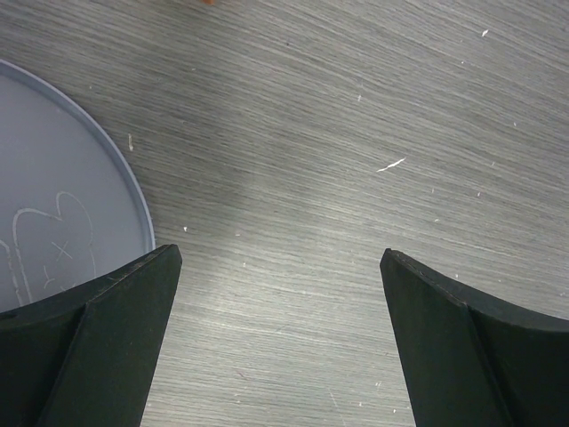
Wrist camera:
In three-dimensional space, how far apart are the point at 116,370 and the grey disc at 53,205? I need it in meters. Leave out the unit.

0.171

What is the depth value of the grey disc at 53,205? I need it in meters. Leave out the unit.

0.223

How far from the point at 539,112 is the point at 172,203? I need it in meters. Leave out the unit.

0.296

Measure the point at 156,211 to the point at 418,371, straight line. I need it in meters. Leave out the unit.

0.187

